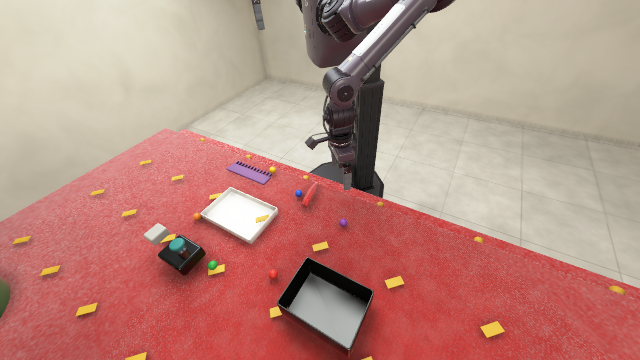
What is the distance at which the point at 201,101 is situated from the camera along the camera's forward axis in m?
2.804

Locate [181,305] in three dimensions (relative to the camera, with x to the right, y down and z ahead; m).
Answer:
(-0.355, 0.322, 0.638)

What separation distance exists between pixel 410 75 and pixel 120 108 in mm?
2742

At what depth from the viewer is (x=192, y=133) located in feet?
4.451

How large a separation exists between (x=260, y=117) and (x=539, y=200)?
2568 mm

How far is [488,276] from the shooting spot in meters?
0.640

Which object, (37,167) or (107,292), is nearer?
(107,292)

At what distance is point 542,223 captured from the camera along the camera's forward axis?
1575 mm

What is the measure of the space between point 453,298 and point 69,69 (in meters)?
2.698

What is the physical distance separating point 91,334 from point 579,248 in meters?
2.219

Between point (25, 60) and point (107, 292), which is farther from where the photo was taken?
point (25, 60)

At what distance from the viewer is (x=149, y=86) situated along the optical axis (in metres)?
2.302

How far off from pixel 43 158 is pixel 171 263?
206.4cm

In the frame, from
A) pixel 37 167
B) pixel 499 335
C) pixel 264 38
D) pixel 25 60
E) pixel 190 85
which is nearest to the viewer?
pixel 499 335

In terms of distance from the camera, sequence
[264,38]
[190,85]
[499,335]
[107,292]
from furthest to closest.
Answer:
1. [264,38]
2. [190,85]
3. [107,292]
4. [499,335]

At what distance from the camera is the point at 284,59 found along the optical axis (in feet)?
10.658

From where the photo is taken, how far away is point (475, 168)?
197.4 centimetres

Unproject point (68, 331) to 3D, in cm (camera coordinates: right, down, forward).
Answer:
(-61.7, 37.2, 61.1)

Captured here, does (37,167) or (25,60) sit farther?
(37,167)

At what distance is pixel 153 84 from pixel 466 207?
112.04 inches

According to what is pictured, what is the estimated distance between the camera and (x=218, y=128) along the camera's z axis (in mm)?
2678

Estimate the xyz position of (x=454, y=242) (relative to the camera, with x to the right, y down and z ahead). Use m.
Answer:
(0.387, 0.180, 0.715)

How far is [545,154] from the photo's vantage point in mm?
2038
